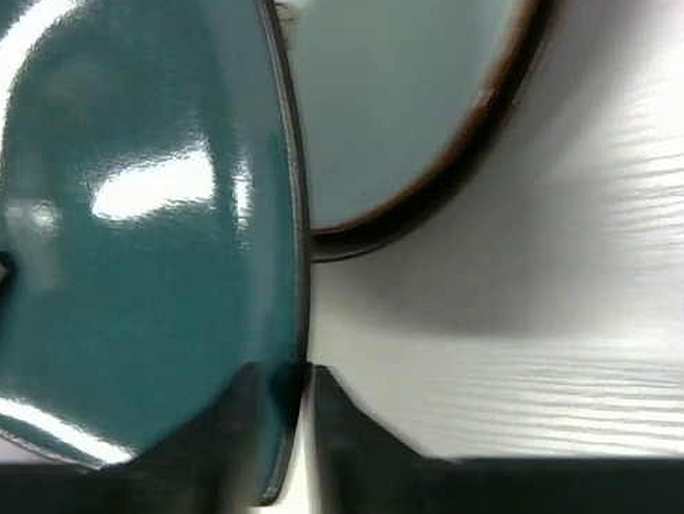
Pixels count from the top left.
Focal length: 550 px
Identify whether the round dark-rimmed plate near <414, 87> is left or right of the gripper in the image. right
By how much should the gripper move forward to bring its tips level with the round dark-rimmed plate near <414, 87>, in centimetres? 10
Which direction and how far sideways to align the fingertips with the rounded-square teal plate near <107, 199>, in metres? 0.06 to the left
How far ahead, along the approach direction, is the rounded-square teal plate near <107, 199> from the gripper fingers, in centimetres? 6
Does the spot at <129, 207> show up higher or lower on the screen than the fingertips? higher
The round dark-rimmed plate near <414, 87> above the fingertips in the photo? yes
